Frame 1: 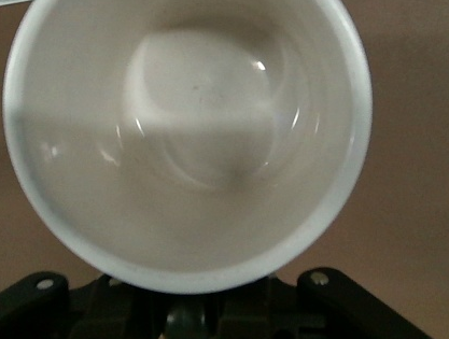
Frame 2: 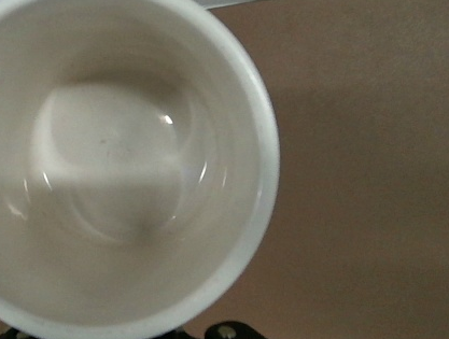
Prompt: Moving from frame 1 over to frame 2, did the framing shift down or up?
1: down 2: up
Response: 2

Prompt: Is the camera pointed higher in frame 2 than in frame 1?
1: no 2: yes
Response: 2

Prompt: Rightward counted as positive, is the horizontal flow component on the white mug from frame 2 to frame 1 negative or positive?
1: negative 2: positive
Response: 2

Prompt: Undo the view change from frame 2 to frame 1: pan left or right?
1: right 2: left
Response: 1

